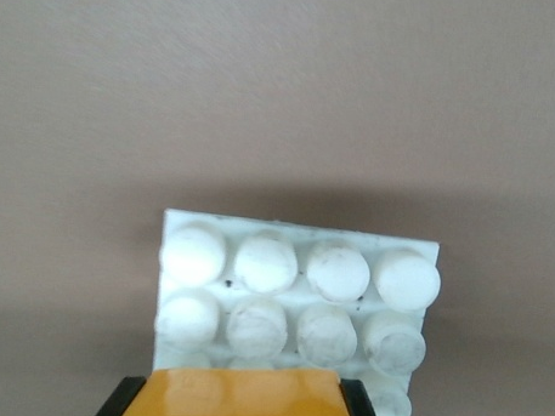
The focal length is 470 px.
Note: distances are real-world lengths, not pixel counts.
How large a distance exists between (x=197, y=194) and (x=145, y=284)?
5.2 centimetres

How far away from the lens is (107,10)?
20.0 centimetres

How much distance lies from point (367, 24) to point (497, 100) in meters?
0.07

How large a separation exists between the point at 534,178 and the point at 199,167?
0.509 ft

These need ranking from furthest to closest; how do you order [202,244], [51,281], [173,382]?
[51,281] → [202,244] → [173,382]

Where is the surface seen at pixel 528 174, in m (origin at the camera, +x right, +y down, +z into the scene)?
(0.116, -0.016, 0.219)

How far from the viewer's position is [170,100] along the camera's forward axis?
0.21 meters

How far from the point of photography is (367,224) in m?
0.22

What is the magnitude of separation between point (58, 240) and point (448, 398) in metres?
0.21

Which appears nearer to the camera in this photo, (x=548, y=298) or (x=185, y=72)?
(x=185, y=72)

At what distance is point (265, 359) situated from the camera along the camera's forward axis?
216 millimetres

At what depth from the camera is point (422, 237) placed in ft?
0.73

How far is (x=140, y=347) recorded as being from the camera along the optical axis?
233 mm

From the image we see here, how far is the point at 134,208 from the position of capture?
0.22 metres

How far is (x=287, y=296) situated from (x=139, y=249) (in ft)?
0.24

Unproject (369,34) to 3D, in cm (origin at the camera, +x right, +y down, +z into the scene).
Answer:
(4.0, -7.5, 20.5)

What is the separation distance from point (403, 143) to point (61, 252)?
16.8 centimetres

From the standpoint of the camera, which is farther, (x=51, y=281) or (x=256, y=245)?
(x=51, y=281)

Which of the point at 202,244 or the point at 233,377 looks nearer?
the point at 233,377

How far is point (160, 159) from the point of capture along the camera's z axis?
214mm

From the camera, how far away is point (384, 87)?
0.687 feet

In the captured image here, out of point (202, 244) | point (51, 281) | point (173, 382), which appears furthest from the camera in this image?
point (51, 281)

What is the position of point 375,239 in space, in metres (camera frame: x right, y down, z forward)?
(0.046, 0.015, 0.219)
